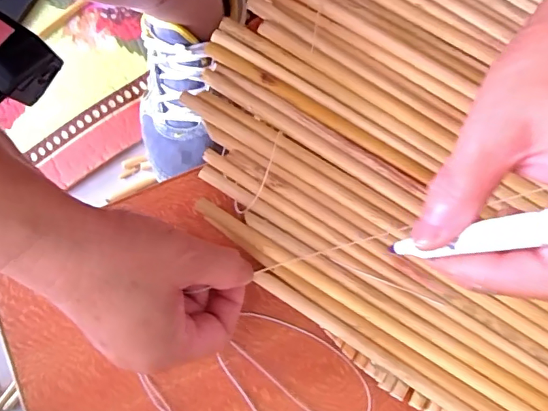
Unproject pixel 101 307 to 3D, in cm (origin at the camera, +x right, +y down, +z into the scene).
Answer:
(-7.6, 4.5, 21.1)

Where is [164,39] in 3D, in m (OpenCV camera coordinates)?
(-0.102, -0.153, 0.441)

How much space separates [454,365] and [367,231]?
8.3 centimetres

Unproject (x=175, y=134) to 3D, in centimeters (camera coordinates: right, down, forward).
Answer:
(-10.1, -7.2, 48.9)

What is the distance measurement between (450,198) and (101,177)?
41.4cm

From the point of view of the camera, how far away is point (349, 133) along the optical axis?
0.966 ft

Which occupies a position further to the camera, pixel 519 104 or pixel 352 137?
pixel 352 137

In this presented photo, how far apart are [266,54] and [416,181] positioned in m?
0.115

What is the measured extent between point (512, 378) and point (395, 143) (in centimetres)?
14.0

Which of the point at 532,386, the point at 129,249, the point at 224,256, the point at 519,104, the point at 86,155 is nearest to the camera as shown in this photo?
the point at 519,104

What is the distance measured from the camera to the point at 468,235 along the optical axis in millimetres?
198

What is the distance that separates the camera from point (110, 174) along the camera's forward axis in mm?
524

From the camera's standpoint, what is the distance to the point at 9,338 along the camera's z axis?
0.279 m

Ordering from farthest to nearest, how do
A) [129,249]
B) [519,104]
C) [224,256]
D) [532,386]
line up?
[532,386]
[224,256]
[129,249]
[519,104]

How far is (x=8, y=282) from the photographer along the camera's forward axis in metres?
0.288

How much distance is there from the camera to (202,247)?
0.765 ft

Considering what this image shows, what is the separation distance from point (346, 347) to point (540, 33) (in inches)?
7.01

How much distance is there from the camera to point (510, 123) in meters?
0.188

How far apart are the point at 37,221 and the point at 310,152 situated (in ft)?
0.517

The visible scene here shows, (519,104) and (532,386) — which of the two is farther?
(532,386)

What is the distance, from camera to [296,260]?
0.891 feet

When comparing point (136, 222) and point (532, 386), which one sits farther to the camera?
point (532, 386)

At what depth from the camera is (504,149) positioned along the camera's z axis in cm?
19.1
